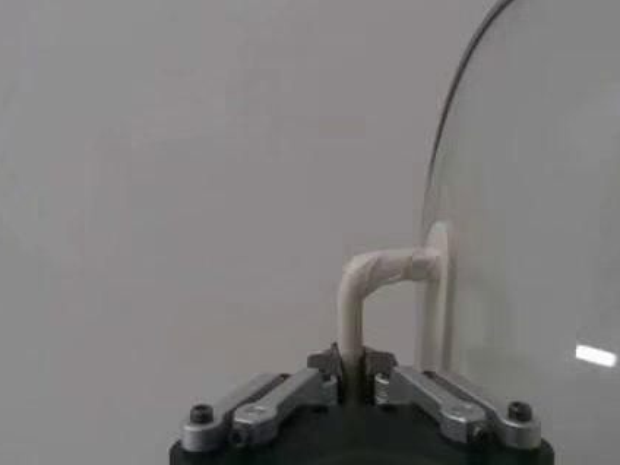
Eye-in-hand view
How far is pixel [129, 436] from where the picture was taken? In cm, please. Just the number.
57
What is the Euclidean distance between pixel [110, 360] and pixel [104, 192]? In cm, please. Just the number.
20
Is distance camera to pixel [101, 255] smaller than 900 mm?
Yep
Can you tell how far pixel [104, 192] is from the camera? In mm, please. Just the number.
579
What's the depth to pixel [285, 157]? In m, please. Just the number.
0.53
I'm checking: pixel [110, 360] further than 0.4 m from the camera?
Yep
